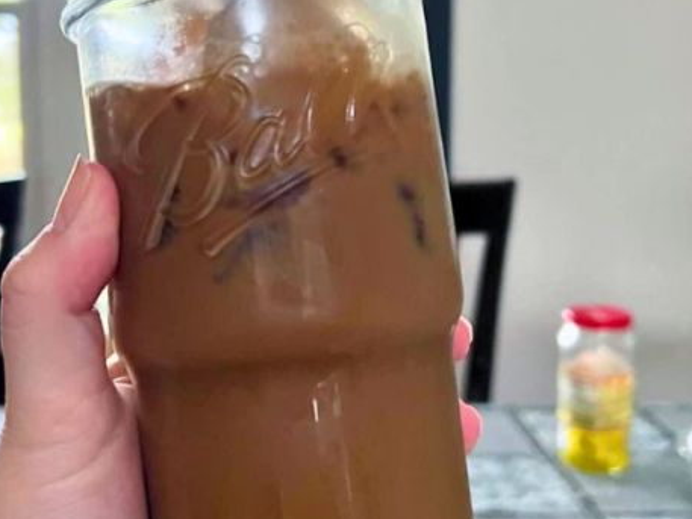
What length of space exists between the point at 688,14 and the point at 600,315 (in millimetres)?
229

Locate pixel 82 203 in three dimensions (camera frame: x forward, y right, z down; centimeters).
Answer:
(32, -9, -2)

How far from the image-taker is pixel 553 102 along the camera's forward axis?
75 cm

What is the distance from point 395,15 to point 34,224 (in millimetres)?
452

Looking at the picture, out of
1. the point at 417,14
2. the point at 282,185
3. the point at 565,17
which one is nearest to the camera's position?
the point at 282,185

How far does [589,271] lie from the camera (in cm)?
77

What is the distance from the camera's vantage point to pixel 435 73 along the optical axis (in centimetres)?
74

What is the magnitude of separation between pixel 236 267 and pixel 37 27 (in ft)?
1.51

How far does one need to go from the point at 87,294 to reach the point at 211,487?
8cm

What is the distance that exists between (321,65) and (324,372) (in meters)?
0.09

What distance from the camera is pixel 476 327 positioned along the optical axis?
0.79m

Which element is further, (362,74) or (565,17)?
(565,17)

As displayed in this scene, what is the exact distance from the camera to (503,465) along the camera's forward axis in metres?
0.85

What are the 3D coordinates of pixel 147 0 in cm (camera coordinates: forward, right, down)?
(32, -6, -8)

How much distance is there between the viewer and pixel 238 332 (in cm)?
30

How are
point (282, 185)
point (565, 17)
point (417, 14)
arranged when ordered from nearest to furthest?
point (282, 185) < point (417, 14) < point (565, 17)

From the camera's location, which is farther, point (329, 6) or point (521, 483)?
point (521, 483)

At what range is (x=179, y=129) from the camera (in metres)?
0.30

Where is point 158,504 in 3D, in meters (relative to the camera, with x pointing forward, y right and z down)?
(0.33, -0.06, 0.08)

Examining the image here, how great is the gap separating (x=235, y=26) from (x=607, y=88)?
51 cm

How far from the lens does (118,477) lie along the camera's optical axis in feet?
1.34

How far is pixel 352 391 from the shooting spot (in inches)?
12.3

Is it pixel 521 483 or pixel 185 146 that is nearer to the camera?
pixel 185 146
